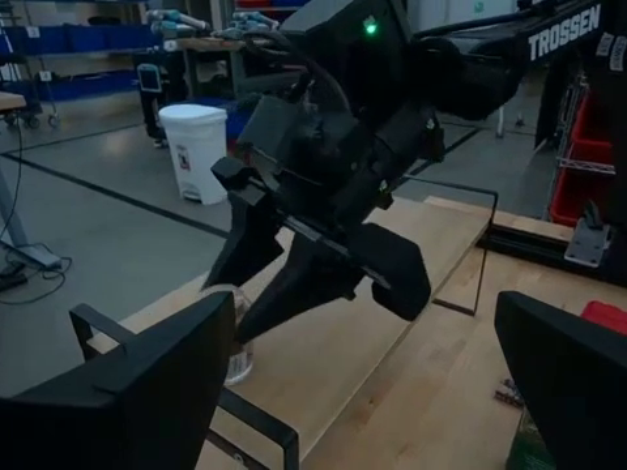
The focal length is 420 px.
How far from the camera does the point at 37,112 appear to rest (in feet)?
15.614

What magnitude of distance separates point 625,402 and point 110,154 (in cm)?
434.3

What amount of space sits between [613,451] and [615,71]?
0.497m

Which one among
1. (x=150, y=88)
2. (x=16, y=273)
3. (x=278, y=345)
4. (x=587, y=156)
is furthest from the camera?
(x=150, y=88)

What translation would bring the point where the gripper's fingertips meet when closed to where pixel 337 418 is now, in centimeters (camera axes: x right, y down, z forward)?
(0.1, 9.4, 15.1)

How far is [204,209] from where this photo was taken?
9.237 feet

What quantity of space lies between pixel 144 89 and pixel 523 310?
4.019 metres

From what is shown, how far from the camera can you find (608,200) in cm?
59.0

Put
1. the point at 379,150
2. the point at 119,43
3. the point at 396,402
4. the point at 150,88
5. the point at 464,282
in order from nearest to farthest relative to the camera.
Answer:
the point at 379,150 → the point at 396,402 → the point at 464,282 → the point at 150,88 → the point at 119,43

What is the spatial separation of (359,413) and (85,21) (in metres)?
5.967

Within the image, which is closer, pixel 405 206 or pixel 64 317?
pixel 405 206

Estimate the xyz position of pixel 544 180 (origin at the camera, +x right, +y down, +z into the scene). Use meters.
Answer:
(1.804, -0.424, 3.227)

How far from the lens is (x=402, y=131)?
0.931 feet

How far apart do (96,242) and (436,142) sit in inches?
98.34

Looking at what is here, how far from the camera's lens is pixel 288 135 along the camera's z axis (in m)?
0.237

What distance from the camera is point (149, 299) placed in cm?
193.2

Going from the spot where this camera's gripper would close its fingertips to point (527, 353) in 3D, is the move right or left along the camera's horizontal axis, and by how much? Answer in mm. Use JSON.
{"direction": "right", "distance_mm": 32}

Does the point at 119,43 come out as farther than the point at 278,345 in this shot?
Yes

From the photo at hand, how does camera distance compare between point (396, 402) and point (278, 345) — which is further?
point (396, 402)

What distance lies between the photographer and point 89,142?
13.970 ft

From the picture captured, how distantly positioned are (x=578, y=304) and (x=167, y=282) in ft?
6.014

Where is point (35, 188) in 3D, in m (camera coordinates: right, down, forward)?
(-2.055, -0.344, 3.188)

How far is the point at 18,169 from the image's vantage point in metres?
3.564

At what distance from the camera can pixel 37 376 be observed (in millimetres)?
1526

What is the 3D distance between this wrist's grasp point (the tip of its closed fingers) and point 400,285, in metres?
0.119

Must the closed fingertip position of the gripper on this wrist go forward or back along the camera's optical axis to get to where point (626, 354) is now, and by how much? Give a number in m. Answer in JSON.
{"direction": "back", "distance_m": 0.041}

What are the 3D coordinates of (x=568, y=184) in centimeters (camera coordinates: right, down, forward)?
(115.1, -22.7, 185.2)
